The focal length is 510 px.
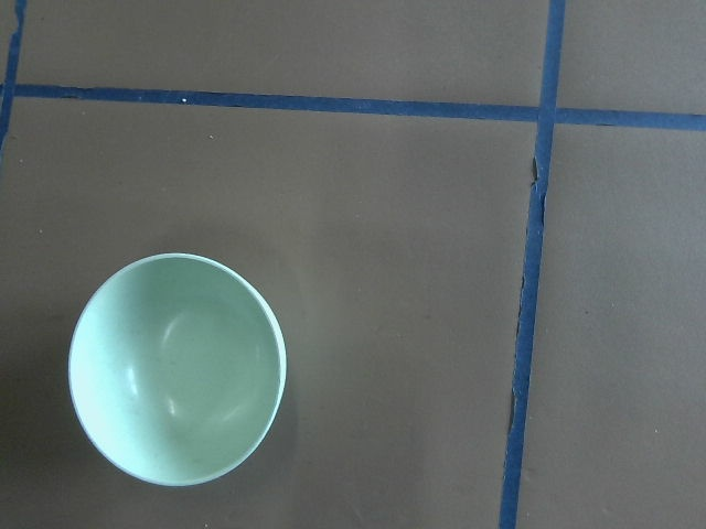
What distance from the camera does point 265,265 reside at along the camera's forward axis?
1.160ft

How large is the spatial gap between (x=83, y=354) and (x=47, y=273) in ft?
0.32

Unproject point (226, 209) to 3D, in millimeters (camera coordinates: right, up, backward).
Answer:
(-90, 37, -359)

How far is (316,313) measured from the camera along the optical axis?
1.135 feet

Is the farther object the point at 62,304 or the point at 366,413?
the point at 62,304

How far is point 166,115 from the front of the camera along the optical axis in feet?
1.21

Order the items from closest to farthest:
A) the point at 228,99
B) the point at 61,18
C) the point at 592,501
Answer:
the point at 592,501 → the point at 228,99 → the point at 61,18

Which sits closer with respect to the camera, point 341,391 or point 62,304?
point 341,391

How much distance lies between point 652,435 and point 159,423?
0.31 metres

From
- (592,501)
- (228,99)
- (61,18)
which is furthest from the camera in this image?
(61,18)

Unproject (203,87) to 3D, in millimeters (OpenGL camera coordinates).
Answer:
(-108, 126, -366)

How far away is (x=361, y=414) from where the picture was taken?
0.34m

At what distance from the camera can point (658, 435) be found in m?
0.31

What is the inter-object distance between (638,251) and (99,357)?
0.34m

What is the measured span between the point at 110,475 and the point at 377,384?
0.668ft

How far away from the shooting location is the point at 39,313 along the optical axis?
37.8cm

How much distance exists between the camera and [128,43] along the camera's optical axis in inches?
14.86

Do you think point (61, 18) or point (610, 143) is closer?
point (610, 143)

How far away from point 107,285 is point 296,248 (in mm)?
120

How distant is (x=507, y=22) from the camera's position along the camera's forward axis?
13.19 inches

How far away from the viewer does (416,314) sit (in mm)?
335

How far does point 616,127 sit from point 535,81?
0.06 m

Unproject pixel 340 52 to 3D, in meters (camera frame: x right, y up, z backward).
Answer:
(-0.010, 0.145, -0.352)
